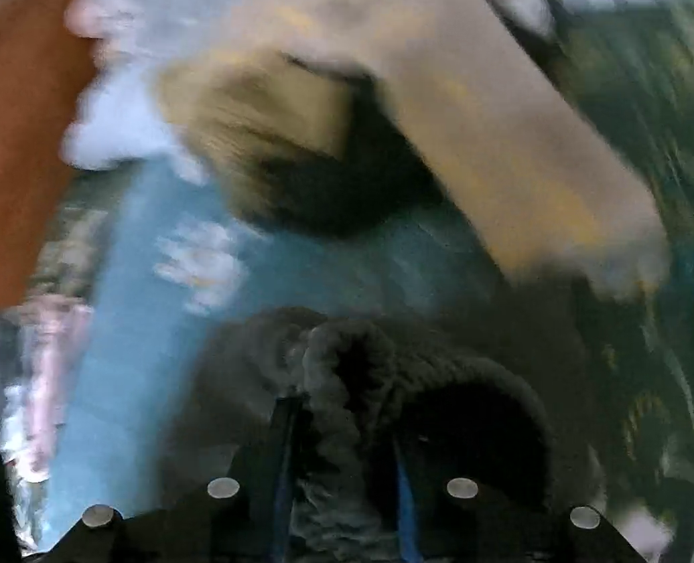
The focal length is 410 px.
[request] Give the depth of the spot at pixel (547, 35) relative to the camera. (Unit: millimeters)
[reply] 243
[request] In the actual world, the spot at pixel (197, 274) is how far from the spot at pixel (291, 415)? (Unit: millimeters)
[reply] 341
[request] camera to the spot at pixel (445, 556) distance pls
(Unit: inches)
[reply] 2.3
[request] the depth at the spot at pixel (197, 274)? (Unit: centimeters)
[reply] 41.2
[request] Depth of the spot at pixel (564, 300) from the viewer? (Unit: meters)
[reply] 0.201
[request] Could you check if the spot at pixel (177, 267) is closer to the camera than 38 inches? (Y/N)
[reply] Y
